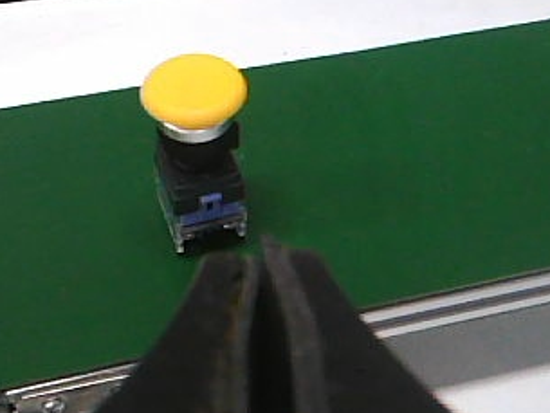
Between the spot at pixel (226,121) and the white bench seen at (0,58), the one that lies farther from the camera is the white bench seen at (0,58).
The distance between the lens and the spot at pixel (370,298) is 13.6 in.
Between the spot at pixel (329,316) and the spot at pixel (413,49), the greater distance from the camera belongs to the spot at pixel (413,49).
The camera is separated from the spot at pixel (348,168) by 15.4 in.
